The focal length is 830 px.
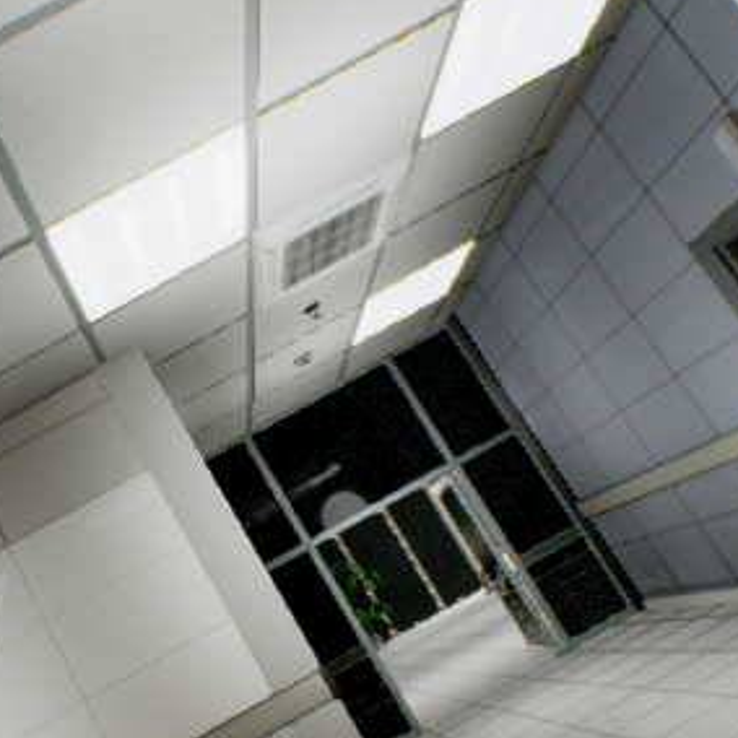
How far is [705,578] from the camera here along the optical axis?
6901 mm

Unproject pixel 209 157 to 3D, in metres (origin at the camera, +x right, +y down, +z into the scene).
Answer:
(-0.71, -0.88, 3.67)

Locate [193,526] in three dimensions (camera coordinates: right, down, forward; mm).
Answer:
(-998, 894, 4558)

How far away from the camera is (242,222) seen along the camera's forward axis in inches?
172

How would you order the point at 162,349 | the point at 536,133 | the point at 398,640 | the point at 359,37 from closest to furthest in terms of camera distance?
the point at 359,37, the point at 162,349, the point at 536,133, the point at 398,640

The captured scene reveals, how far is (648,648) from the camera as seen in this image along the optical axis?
6.53 m

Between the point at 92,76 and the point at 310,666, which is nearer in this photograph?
the point at 92,76

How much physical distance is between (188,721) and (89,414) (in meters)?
1.86

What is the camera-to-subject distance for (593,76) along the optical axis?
5.52m

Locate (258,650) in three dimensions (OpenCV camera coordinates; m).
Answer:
(-0.60, 1.56, 4.38)

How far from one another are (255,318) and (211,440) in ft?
7.85

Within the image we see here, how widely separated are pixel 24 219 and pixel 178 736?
279 centimetres

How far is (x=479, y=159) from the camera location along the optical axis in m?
5.57

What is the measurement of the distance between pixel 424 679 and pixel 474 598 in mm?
8631

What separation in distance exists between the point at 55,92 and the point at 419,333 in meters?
6.10

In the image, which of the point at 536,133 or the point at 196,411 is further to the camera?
the point at 196,411

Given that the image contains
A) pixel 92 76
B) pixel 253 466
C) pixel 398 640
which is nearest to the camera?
pixel 92 76

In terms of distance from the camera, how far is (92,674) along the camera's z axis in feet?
13.8

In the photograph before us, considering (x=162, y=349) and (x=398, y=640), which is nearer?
(x=162, y=349)

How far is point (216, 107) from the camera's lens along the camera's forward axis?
3.42 meters

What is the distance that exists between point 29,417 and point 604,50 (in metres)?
3.78

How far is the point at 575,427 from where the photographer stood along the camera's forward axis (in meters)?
7.58

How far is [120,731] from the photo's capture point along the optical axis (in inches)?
163
